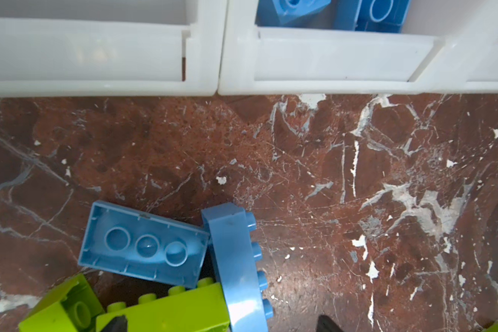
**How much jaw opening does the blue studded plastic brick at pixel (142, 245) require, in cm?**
3.4 centimetres

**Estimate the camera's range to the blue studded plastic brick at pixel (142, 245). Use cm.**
14.2 centimetres

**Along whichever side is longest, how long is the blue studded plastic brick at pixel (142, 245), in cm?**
6.4 centimetres

